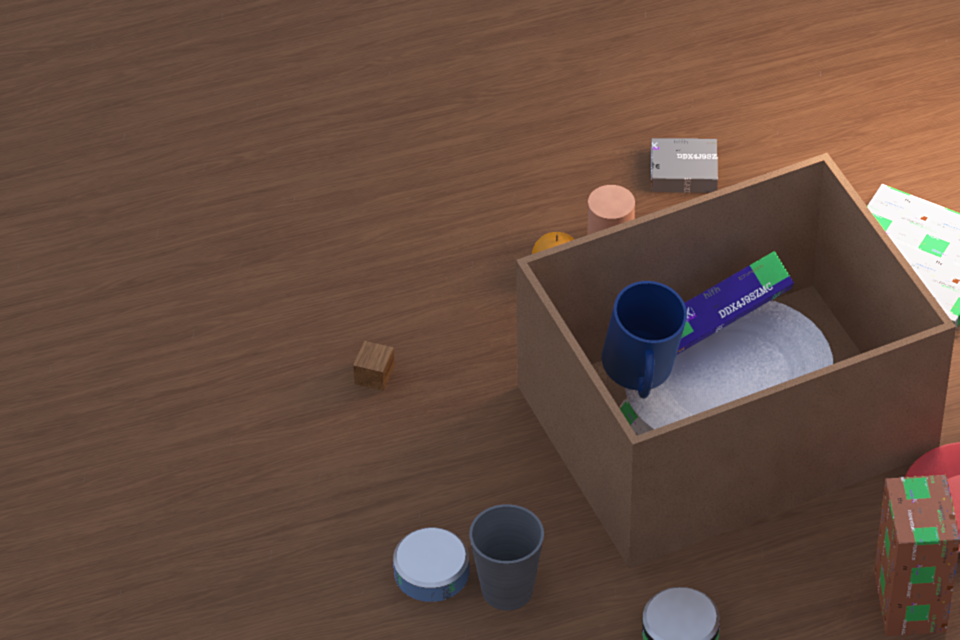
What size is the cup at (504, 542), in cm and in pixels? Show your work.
Real span ≈ 11.7 cm
Edge pixels: (493, 606), (511, 505)
Span in the image = sqrt((511 - 493)^2 + (606 - 505)^2) = 103 px
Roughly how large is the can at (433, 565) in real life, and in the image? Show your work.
Real span ≈ 8.3 cm
Edge pixels: (394, 565), (468, 565)
Span in the image = 468 - 394 = 74 px
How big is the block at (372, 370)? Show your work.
Real span ≈ 5.2 cm
Edge pixels: (369, 387), (378, 344)
Span in the image = sqrt((378 - 369)^2 + (387 - 344)^2) = 44 px
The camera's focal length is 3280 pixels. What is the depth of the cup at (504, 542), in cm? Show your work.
Depth = focal length * real span / span in the image = 3280 * 11.7 / 103 = 372.6 cm
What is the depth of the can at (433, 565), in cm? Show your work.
Depth = focal length * real span / span in the image = 3280 * 8.3 / 74 = 367.9 cm
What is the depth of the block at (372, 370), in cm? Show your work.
Depth = focal length * real span / span in the image = 3280 * 5.2 / 44 = 387.6 cm
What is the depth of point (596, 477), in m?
3.709
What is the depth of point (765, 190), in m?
3.816
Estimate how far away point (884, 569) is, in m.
3.619
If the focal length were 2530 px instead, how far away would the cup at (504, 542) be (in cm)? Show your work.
Depth = focal length * real span / span in the image = 2530 * 11.7 / 103 = 287.4 cm
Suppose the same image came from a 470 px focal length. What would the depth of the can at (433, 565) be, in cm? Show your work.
Depth = focal length * real span / span in the image = 470 * 8.3 / 74 = 52.7 cm
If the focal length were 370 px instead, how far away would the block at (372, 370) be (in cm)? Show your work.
Depth = focal length * real span / span in the image = 370 * 5.2 / 44 = 43.7 cm
